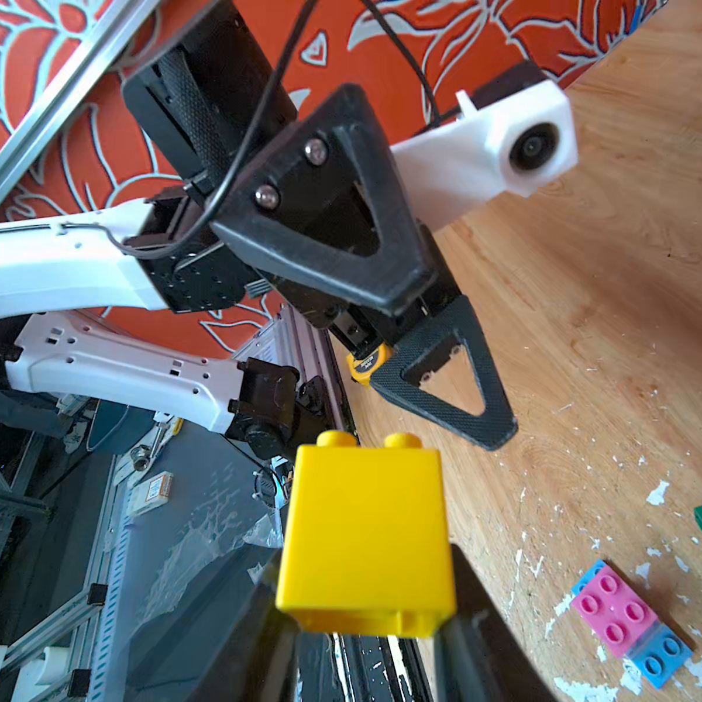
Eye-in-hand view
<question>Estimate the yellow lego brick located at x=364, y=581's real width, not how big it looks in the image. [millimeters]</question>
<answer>32</answer>
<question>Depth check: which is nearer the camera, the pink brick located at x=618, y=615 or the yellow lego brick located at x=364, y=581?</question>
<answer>yellow lego brick</answer>
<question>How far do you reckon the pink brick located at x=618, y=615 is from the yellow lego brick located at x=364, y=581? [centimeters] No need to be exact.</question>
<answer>24</answer>
